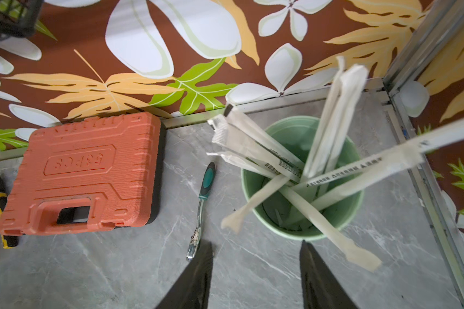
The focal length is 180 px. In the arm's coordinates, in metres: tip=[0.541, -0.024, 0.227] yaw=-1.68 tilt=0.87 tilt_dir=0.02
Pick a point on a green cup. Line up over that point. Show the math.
Green cup: pixel (293, 130)
Spot straight below the gripper: (272, 239)
Offset right in the picture ≈ 0.033 m
Offset up in the picture ≈ 0.106 m
Picture right, in the arm's axes = (cos(yaw), sin(yaw)) = (cos(-1.68), sin(-1.68)) = (-0.109, -0.994)
Picture up, in the arm's axes = (-sin(yaw), cos(yaw)) = (0.994, -0.109)
Move = offset right × picture right + offset up × picture up = 0.033 × (-0.109, -0.994) + 0.106 × (0.994, -0.109) = (0.102, -0.044) m
Goal = tip + move = (0.541, -0.024) + (0.102, -0.044) = (0.643, -0.068) m
Length of the move = √(0.102² + (-0.044)²) = 0.111 m
Already lined up (within 0.02 m)? 0.111 ≥ 0.02, so no
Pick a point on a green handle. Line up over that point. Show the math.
Green handle: pixel (210, 173)
Spot straight below the gripper: (272, 239)
Offset right in the picture ≈ -0.104 m
Offset up in the picture ≈ 0.098 m
Picture right, in the arm's axes = (cos(yaw), sin(yaw)) = (cos(-1.68), sin(-1.68)) = (-0.109, -0.994)
Picture up, in the arm's axes = (-sin(yaw), cos(yaw)) = (0.994, -0.109)
Move = offset right × picture right + offset up × picture up = -0.104 × (-0.109, -0.994) + 0.098 × (0.994, -0.109) = (0.109, 0.093) m
Goal = tip + move = (0.541, -0.024) + (0.109, 0.093) = (0.650, 0.069) m
Length of the move = √(0.109² + 0.093²) = 0.143 m
Already lined up (within 0.02 m)? 0.143 ≥ 0.02, so no
